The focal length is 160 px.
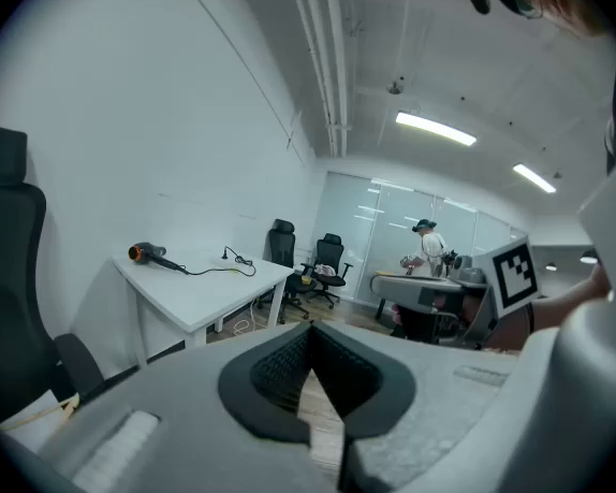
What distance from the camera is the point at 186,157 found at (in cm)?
71.5

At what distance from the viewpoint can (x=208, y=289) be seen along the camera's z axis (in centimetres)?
54.9

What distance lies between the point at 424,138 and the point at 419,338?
4084 mm

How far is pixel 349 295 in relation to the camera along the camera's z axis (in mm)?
3003

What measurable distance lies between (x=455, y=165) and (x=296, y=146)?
339.5 centimetres

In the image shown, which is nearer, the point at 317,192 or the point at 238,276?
the point at 238,276

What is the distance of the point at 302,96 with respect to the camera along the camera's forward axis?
1.729 meters

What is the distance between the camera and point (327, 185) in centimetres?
308.1

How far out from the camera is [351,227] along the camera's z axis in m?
3.008

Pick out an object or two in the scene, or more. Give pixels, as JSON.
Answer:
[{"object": "hair dryer", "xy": [150, 254]}]

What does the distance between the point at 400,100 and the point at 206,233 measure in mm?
3135

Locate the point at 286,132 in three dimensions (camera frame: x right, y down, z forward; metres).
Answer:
(-0.275, -1.367, 1.695)

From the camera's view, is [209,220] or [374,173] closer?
[209,220]

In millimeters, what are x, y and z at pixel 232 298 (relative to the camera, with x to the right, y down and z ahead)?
(-273, 187, 545)

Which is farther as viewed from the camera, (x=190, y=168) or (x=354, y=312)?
(x=354, y=312)

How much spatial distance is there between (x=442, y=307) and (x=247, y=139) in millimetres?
1522

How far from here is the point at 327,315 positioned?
7.319 ft

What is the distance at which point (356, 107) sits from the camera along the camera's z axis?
2.315 meters
